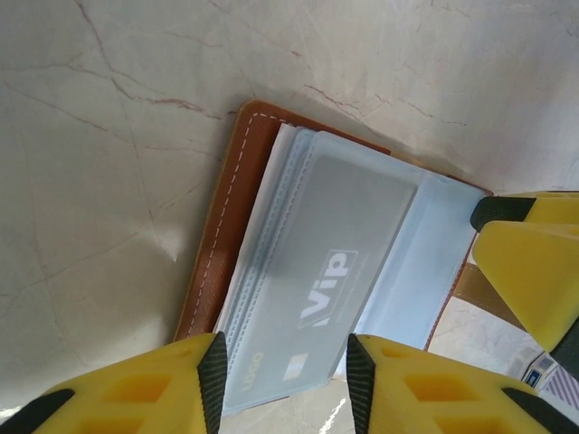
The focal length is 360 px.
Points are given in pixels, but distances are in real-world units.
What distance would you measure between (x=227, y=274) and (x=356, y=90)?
0.066 meters

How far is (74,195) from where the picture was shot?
7.4cm

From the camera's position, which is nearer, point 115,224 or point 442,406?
point 442,406

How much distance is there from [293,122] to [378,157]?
32mm

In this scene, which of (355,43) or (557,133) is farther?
(557,133)

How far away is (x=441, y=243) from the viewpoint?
162 millimetres

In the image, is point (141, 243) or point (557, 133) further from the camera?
point (557, 133)

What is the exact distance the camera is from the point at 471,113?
0.486ft

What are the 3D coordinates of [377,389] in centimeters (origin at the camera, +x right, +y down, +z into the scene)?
(1.8, 3.3, 6.7)

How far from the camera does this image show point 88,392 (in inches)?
2.40

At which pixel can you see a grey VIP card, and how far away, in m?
[335,245], 0.114 m

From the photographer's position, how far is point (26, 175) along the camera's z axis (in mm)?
68

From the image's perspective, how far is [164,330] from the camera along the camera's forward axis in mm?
101

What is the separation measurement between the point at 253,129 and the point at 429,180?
3.08 inches

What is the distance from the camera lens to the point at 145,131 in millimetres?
77

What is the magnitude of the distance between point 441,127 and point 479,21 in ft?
0.127

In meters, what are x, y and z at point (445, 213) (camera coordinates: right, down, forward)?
(0.070, -0.002, 0.154)

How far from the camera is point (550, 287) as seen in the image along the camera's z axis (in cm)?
10.1
